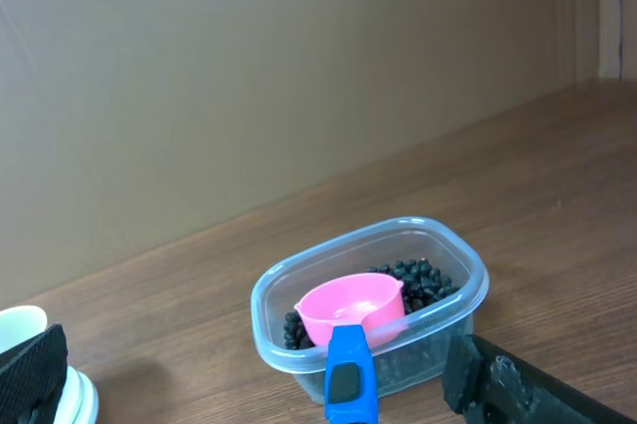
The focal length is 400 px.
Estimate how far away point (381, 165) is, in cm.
61.2
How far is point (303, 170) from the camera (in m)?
0.624
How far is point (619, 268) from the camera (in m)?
0.303
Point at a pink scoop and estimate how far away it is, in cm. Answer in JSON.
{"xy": [356, 299], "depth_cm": 29.4}
